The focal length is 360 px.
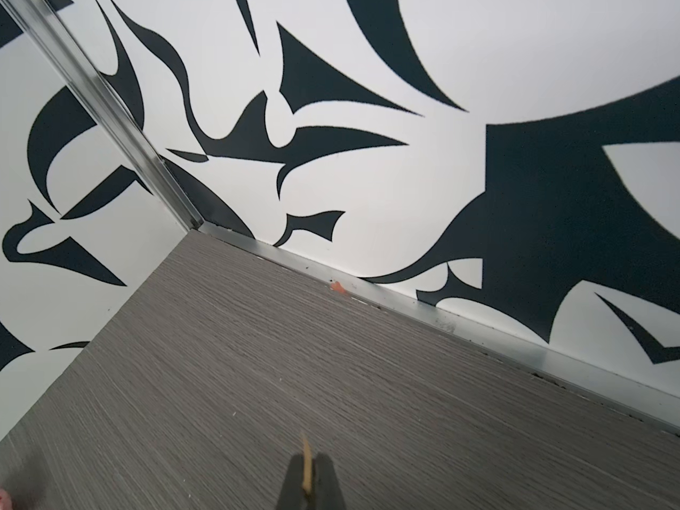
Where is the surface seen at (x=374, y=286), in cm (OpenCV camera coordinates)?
(3.7, 3.4, 41.6)

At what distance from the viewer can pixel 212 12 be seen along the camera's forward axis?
27.3 centimetres

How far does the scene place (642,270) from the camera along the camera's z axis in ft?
0.74

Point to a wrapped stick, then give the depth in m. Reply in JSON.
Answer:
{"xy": [305, 456], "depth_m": 0.090}

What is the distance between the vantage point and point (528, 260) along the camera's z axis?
26.8 centimetres

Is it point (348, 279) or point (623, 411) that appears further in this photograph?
point (348, 279)

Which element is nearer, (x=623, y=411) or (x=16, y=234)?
(x=623, y=411)

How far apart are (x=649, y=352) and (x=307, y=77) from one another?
0.30 meters

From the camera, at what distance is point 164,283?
50.2 cm

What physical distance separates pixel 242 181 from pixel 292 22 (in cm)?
22.0

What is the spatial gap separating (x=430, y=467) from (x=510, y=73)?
0.25 m

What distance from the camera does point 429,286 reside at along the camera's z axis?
0.36m

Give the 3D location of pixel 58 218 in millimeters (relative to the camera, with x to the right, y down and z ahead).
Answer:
(-388, -47, 466)

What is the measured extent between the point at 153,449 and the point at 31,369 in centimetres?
29.5

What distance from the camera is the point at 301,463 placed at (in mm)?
87

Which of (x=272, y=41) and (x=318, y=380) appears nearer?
(x=272, y=41)

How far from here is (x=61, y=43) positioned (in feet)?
1.35

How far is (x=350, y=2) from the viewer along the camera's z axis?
0.21 metres
